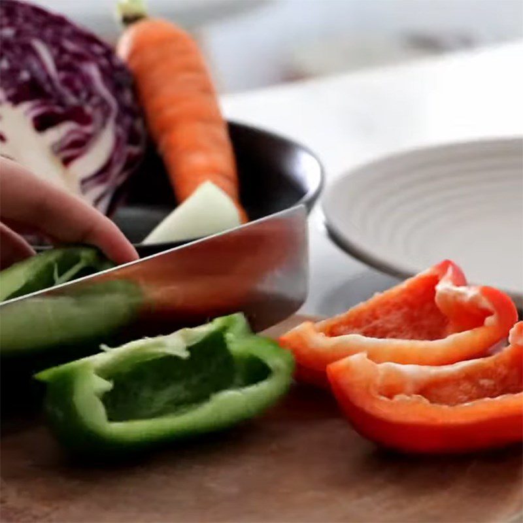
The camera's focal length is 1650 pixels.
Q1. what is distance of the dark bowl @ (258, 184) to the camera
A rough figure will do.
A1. About 84cm

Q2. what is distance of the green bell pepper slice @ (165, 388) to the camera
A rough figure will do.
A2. About 60cm

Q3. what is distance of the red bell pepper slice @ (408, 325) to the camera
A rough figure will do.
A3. About 63cm

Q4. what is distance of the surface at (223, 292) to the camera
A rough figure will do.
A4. About 63cm

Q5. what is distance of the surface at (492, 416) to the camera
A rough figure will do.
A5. About 56cm

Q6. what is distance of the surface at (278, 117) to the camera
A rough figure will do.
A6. About 104cm

